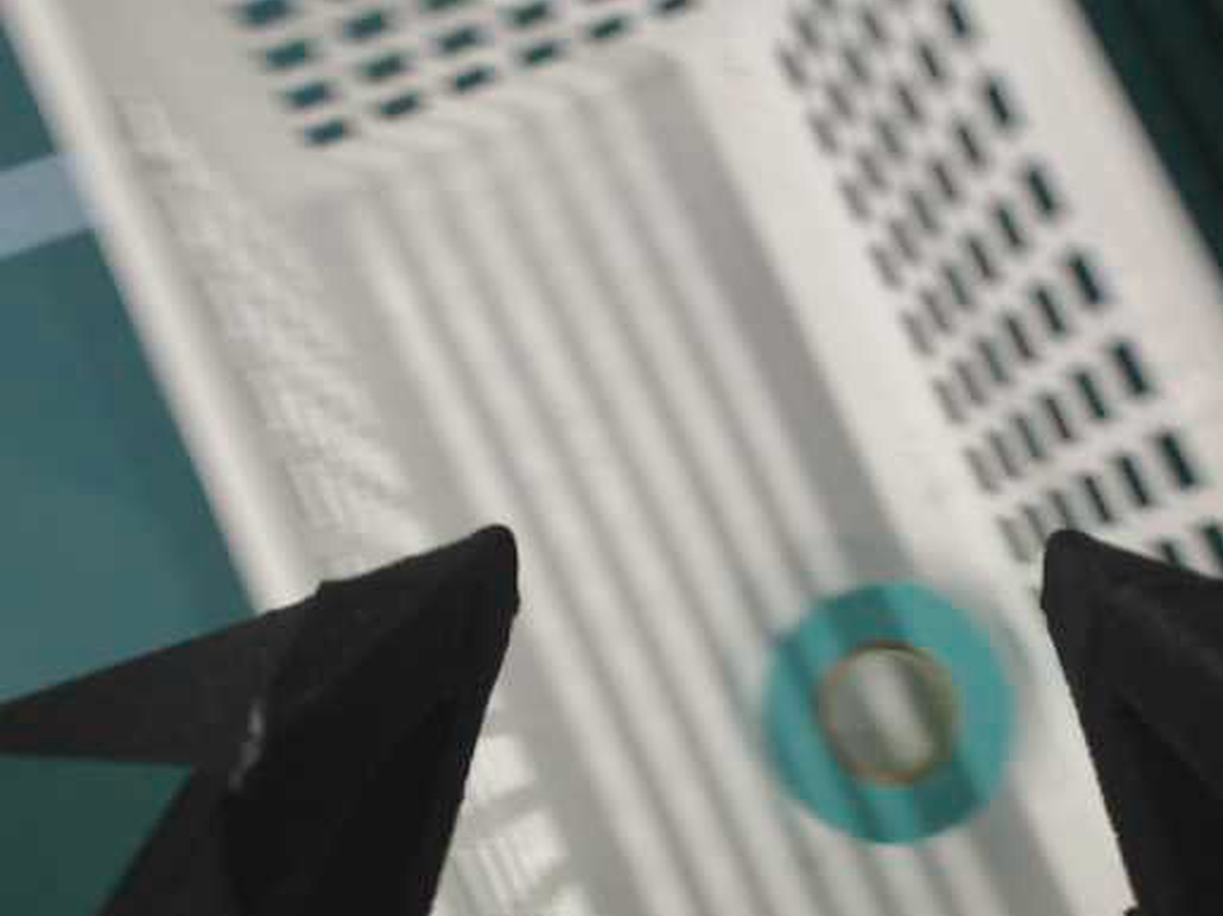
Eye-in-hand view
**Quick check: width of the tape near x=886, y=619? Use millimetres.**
50 millimetres

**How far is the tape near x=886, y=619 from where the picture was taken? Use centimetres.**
32.1 centimetres

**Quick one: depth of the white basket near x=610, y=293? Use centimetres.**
33.7 centimetres

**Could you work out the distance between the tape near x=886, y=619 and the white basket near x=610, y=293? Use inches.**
3.7 inches

